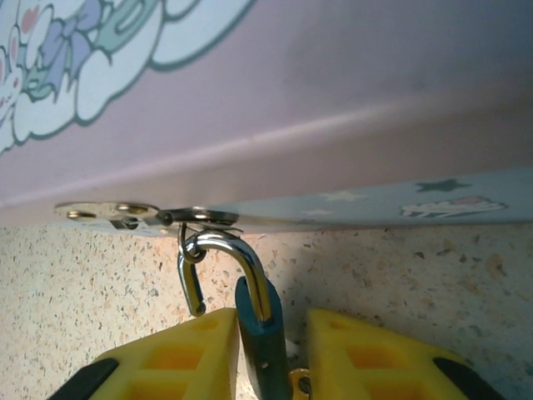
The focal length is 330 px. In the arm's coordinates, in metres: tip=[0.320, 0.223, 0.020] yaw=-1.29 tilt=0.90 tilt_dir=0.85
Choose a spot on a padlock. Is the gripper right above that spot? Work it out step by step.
Padlock: at (262, 346)
Where the gripper would land: (272, 324)
Gap right in the picture ≈ 0.005 m (as if seen from straight overhead; perspective puts the point's pixel left of the landing spot)
Gap up in the picture ≈ -0.005 m
Picture right, in the arm's axes = (cos(yaw), sin(yaw)) = (cos(-1.29), sin(-1.29)) = (0.277, -0.961)
Picture up, in the arm's axes = (-sin(yaw), cos(yaw)) = (0.961, 0.277)
Move = gap right × picture right + gap up × picture up = 0.005 × (0.277, -0.961) + (-0.005) × (0.961, 0.277) = (-0.003, -0.006) m
New position = tip + move = (0.320, 0.223) + (-0.003, -0.006) = (0.317, 0.217) m
Length of the move = √((-0.003)² + (-0.006)²) = 0.007 m
Lined up (within 0.02 m)? 0.007 < 0.02, so yes
